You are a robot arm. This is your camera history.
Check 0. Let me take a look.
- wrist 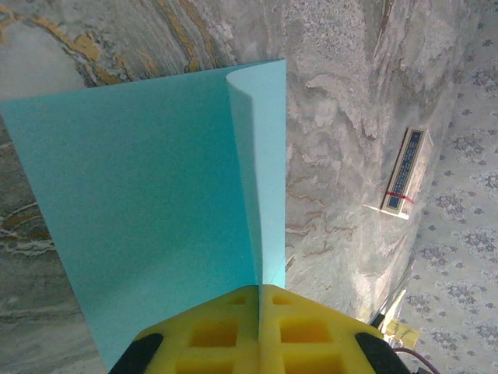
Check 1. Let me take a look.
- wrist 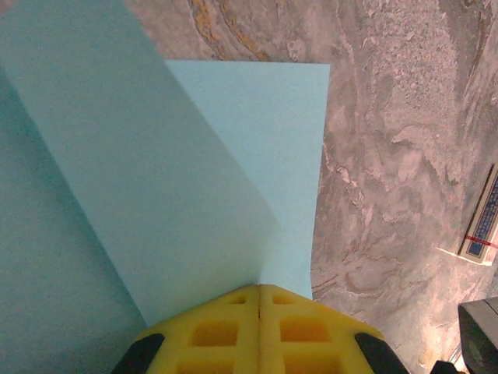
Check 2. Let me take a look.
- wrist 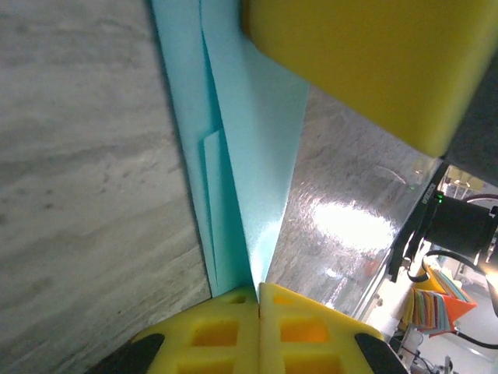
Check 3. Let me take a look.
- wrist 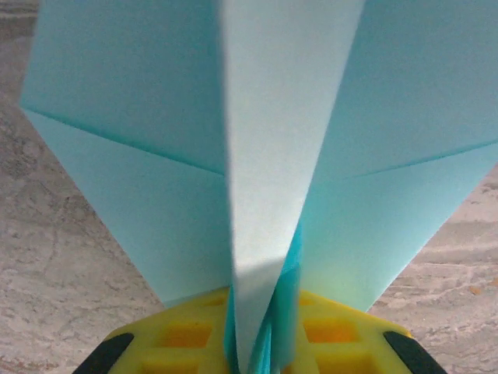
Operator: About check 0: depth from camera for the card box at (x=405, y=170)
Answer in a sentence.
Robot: From where the picture was taken, the card box at (x=405, y=170) is about 0.299 m away.
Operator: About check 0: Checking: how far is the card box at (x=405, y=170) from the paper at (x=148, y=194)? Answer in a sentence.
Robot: The direct distance between the card box at (x=405, y=170) and the paper at (x=148, y=194) works out to 0.277 m.
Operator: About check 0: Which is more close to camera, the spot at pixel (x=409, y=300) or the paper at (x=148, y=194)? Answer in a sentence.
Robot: Depth-wise, of the spot at pixel (x=409, y=300) and the paper at (x=148, y=194), the nearer is the paper at (x=148, y=194).
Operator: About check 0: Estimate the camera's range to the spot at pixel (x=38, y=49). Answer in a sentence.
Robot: The spot at pixel (x=38, y=49) is at a depth of 0.063 m.
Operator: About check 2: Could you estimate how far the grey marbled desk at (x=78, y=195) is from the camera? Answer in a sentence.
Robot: The estimated depth of the grey marbled desk at (x=78, y=195) from the camera is 0.045 m.
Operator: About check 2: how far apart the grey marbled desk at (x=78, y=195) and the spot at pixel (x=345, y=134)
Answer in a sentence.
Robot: The Euclidean distance from the grey marbled desk at (x=78, y=195) to the spot at pixel (x=345, y=134) measures 0.096 m.
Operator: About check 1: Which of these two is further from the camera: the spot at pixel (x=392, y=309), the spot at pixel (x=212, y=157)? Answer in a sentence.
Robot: Between the spot at pixel (x=392, y=309) and the spot at pixel (x=212, y=157), the greater distance from the camera belongs to the spot at pixel (x=392, y=309).
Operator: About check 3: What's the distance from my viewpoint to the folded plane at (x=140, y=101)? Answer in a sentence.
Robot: From the lens, the folded plane at (x=140, y=101) is about 0.068 m away.
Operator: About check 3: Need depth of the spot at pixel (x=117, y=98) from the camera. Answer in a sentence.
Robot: Seen from the camera, the spot at pixel (x=117, y=98) lies at a depth of 0.068 m.
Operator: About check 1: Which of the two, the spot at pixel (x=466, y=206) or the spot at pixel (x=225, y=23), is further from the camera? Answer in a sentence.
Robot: Measured from the camera, the farther of the spot at pixel (x=466, y=206) and the spot at pixel (x=225, y=23) is the spot at pixel (x=466, y=206).
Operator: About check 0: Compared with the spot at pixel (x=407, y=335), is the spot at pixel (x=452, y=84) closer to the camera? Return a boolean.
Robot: True
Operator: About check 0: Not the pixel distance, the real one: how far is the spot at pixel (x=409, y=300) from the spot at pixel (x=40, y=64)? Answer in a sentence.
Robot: The distance separating the spot at pixel (x=409, y=300) and the spot at pixel (x=40, y=64) is roughly 0.766 m.
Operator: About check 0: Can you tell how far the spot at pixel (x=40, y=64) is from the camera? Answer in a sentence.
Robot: From the lens, the spot at pixel (x=40, y=64) is about 0.063 m away.
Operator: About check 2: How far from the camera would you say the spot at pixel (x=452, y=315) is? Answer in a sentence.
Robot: From the lens, the spot at pixel (x=452, y=315) is about 0.682 m away.
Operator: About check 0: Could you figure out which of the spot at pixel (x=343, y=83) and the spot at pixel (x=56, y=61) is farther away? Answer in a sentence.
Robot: For the spot at pixel (x=343, y=83) versus the spot at pixel (x=56, y=61), the deeper object is the spot at pixel (x=343, y=83).
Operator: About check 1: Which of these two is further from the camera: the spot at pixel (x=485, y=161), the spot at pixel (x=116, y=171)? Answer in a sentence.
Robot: Ranking the spot at pixel (x=485, y=161) and the spot at pixel (x=116, y=171) by depth, the farther comes out as the spot at pixel (x=485, y=161).
